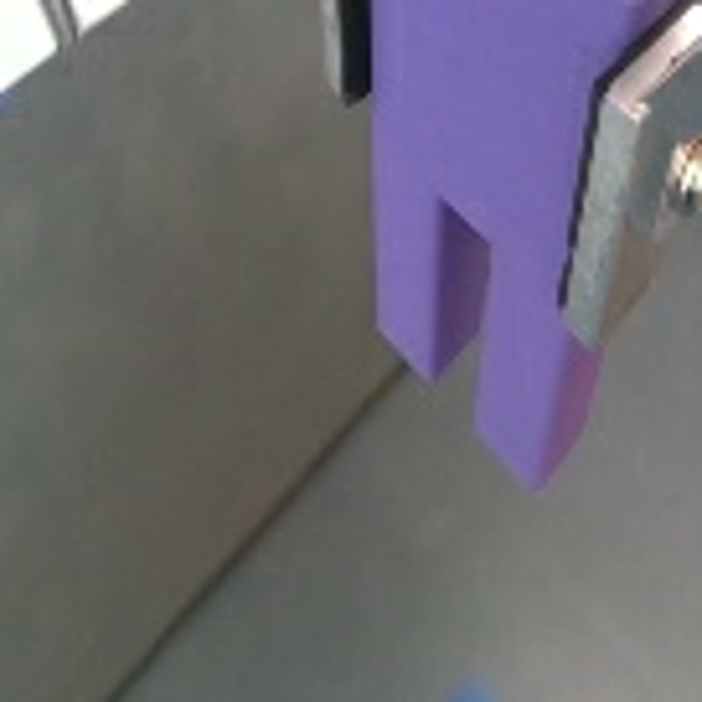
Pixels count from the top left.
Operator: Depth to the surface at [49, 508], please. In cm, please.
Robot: 39.4 centimeters
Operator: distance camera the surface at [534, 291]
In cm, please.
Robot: 15.2 centimeters
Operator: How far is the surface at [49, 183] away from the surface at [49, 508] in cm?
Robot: 11.4 centimeters
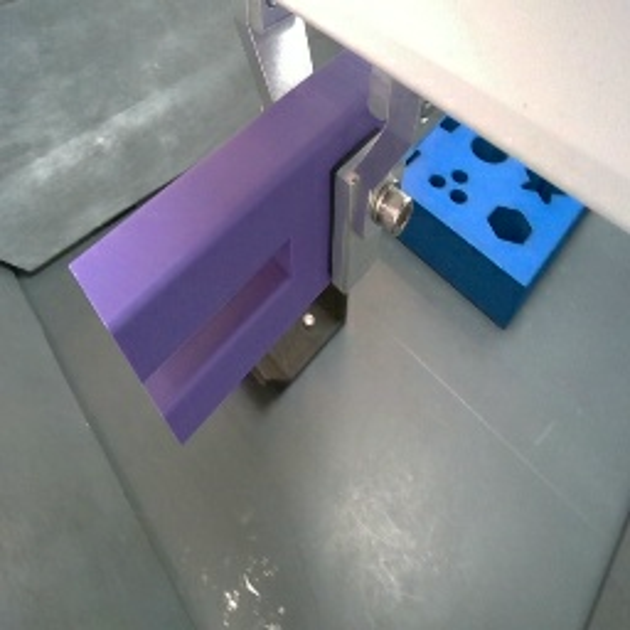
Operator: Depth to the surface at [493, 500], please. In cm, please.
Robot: 30.3 centimeters
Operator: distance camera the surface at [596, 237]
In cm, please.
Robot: 44.1 centimeters
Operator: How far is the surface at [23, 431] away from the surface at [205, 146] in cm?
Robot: 33.5 centimeters
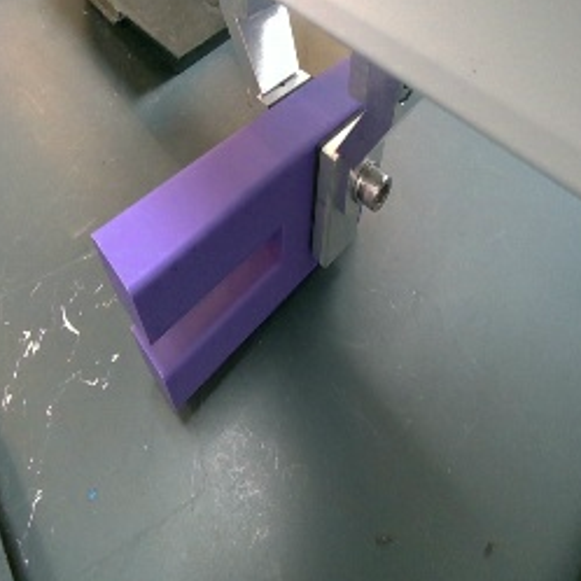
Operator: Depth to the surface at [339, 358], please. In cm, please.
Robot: 14.4 centimeters
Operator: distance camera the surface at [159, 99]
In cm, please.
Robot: 20.6 centimeters
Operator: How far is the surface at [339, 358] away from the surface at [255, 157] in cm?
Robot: 6.7 centimeters
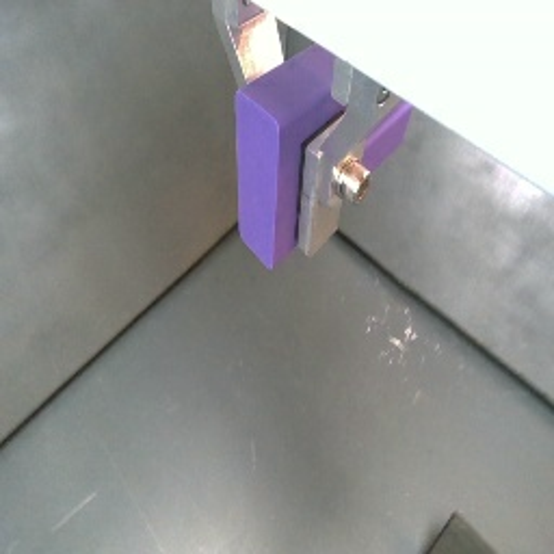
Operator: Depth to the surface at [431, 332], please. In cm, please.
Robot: 29.7 centimeters
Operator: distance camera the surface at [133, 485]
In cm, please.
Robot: 23.6 centimeters
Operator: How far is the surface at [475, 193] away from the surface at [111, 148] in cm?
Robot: 30.7 centimeters
